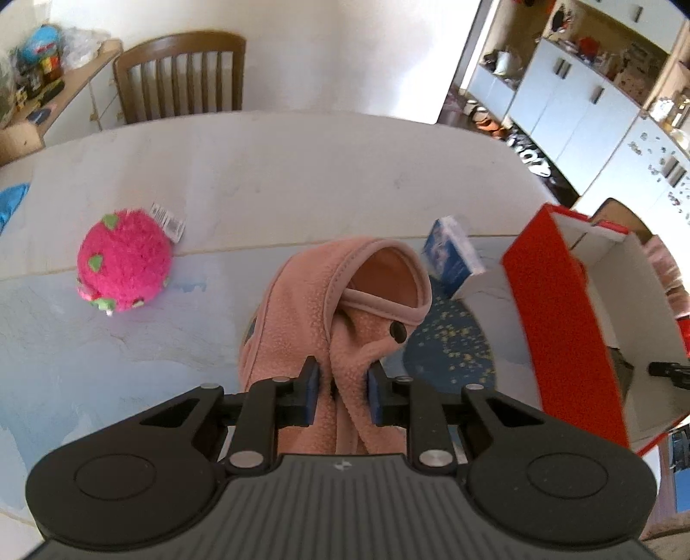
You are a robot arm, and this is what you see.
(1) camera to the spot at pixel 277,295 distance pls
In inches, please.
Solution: The camera is 6 inches from the spot at pixel 277,295.
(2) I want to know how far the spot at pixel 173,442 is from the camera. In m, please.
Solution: The depth is 0.06 metres.
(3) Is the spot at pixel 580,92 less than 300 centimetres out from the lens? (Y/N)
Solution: Y.
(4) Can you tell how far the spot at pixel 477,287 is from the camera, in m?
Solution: Its depth is about 0.36 metres.
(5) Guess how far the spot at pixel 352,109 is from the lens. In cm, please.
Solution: Around 120 centimetres.
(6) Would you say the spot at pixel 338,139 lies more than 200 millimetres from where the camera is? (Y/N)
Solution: Y.
